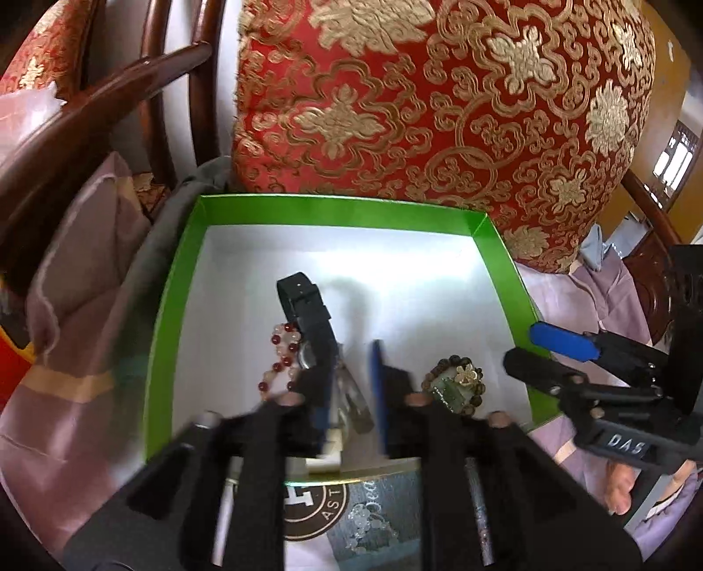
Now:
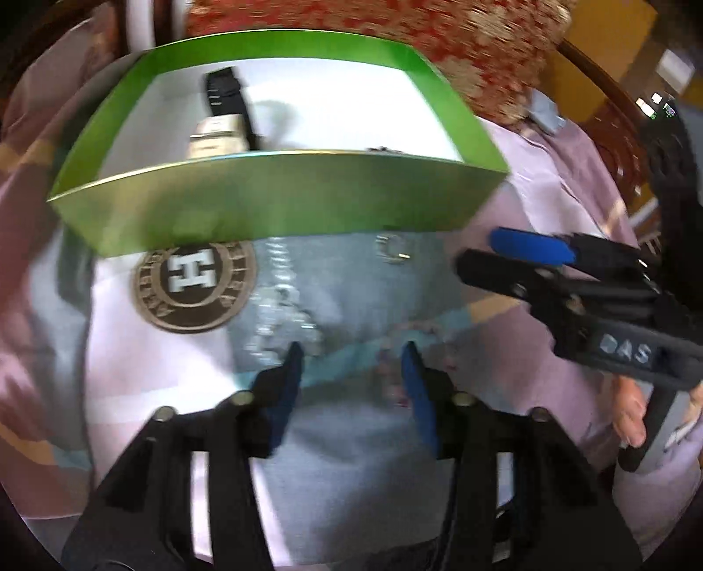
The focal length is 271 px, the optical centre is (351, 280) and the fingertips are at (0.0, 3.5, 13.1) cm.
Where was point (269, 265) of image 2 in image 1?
[360, 489]
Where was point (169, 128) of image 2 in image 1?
[237, 309]
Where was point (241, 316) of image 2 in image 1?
[339, 526]
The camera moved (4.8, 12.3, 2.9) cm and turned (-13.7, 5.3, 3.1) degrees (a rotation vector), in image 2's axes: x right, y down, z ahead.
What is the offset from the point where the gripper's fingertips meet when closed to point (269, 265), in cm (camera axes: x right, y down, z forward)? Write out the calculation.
In image 1: (360, 489)
Lens distortion: too large to triangulate
Estimated depth: about 16.1 cm
Right of the camera = (x - centre x) * depth / focal length = (269 - 351) * 16.1 / 271 = -4.9 cm
Down from the camera = (y - centre y) * depth / focal length = (265 - 280) * 16.1 / 271 = -0.9 cm
Offset = (right, down, depth) - fingertips = (-4.9, -0.9, 16.1) - (0.0, 3.5, 13.1) = (-4.9, -4.4, 3.0) cm
Would the fingertips close on that exact spot? no
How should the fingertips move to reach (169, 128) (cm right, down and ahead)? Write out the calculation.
In image 1: (237, 309)
Lens distortion: too large to triangulate
Estimated depth: about 18.5 cm
Right of the camera: about -17.5 cm
Down from the camera: about -14.6 cm
Offset = (right, down, depth) - fingertips = (-17.5, -14.6, 18.5) - (0.0, 3.5, 13.1) = (-17.5, -18.1, 5.4) cm
Would the fingertips close on that exact spot? no
